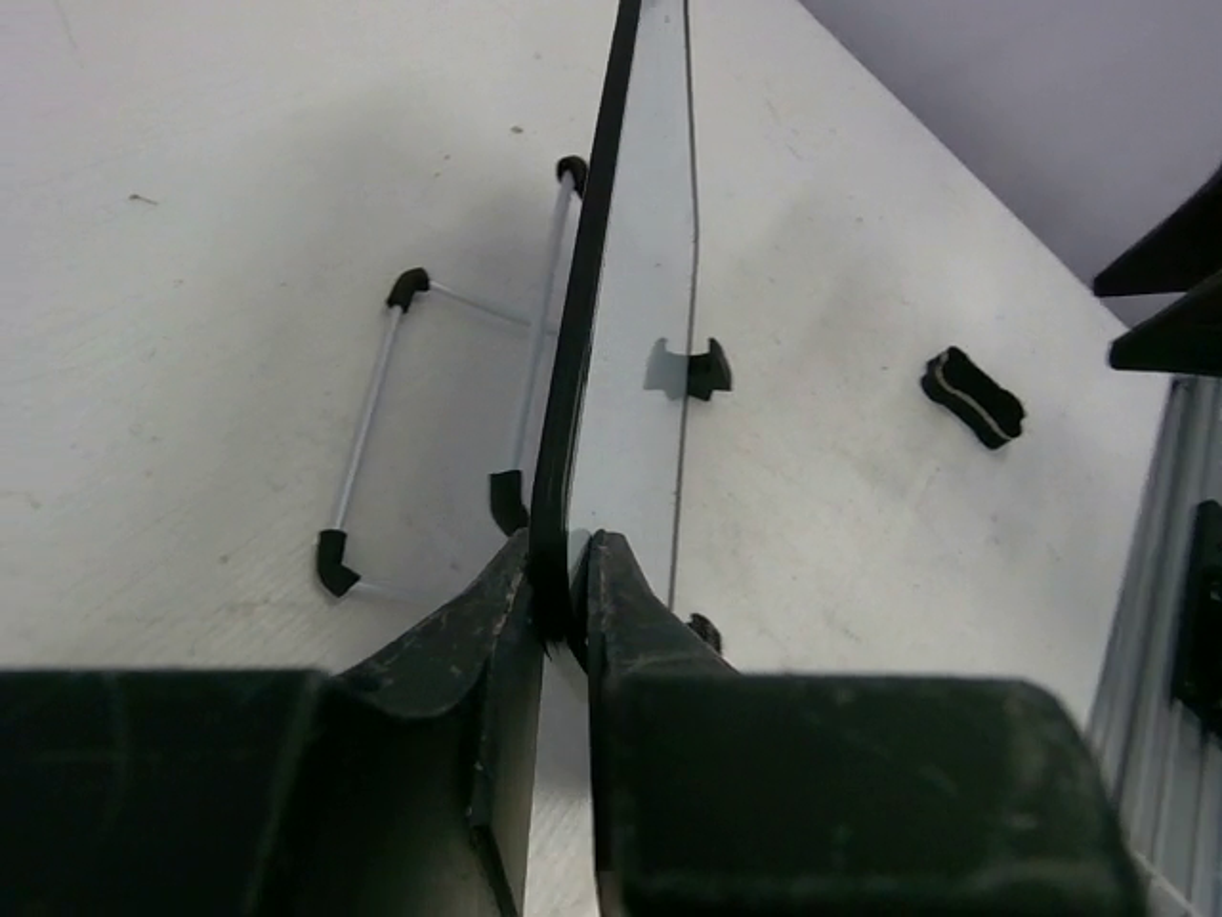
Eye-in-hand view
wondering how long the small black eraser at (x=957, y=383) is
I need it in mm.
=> It's 78 mm long.
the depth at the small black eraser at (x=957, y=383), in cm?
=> 49.4 cm, roughly.
